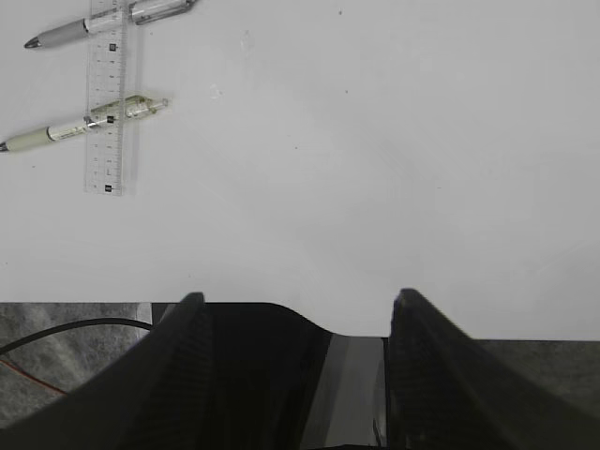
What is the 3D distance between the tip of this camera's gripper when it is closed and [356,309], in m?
0.22

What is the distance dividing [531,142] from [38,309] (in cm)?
147.9

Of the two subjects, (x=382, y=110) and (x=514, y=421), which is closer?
(x=514, y=421)

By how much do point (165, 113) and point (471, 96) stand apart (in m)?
0.21

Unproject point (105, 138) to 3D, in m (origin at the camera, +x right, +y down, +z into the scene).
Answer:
(-0.143, -0.050, 0.338)

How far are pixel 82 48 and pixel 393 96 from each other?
0.23 m

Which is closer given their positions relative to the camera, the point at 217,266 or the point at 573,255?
the point at 573,255

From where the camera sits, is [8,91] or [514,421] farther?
[8,91]

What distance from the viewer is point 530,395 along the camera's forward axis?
0.238ft

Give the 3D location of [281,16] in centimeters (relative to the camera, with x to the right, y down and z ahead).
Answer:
(-1.4, -12.9, 31.3)

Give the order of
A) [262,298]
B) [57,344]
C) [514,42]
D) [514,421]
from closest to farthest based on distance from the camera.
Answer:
[514,421]
[514,42]
[262,298]
[57,344]

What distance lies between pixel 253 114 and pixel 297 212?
7.6cm

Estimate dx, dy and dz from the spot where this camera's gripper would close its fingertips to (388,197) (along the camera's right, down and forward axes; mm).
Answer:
(60, -32, 193)

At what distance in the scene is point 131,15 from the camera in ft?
1.07

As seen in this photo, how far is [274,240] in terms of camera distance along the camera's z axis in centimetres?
33.4

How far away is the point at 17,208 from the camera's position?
37.4 centimetres

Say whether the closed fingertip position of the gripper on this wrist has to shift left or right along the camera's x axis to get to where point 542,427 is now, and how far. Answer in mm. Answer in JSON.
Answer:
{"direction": "right", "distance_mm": 34}

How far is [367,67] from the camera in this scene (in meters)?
0.31

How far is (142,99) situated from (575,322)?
332 millimetres

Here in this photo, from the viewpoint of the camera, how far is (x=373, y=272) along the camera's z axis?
0.32 metres

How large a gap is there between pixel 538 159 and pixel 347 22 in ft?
0.50

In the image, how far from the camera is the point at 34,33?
351 millimetres

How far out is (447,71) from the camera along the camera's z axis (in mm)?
297

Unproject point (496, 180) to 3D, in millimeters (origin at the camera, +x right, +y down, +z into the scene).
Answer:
(126, -17, 299)

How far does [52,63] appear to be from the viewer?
35.1 cm

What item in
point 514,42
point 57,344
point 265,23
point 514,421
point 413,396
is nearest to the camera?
point 514,421

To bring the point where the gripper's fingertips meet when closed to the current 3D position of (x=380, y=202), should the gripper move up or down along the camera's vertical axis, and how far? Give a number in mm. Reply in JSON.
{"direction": "up", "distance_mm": 28}
